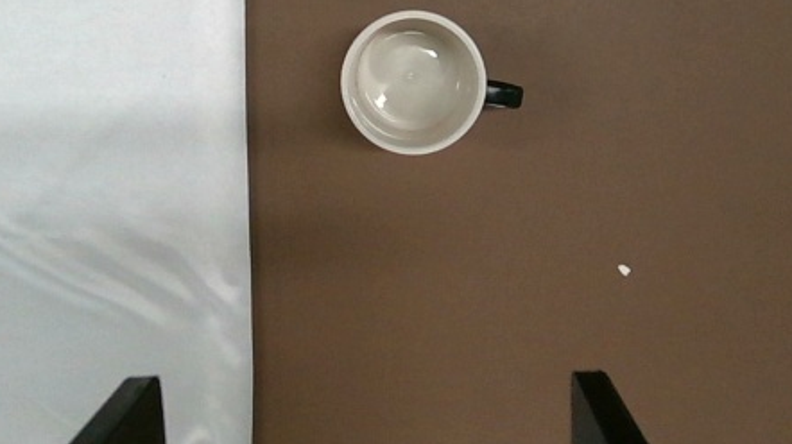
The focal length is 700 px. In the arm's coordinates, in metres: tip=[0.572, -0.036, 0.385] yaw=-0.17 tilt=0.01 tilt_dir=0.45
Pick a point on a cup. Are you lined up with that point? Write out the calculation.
Cup: at (416, 88)
Where the gripper would land: (392, 153)
Offset right in the image ≈ 0.019 m
Offset up in the image ≈ 0.051 m
Image right, in the arm's axes = (cos(yaw), sin(yaw)) = (cos(-0.17), sin(-0.17)) = (0.986, -0.169)
Image up, in the arm's axes = (-sin(yaw), cos(yaw)) = (0.169, 0.986)
Move = offset right × image right + offset up × image up = 0.019 × (0.986, -0.169) + 0.051 × (0.169, 0.986) = (0.027, 0.047) m
Target = tip + move = (0.572, -0.036) + (0.027, 0.047) = (0.599, 0.011) m
Distance to move = √(0.027² + 0.047²) = 0.054 m
Lined up (within 0.02 m)? 0.054 ≥ 0.02, so no
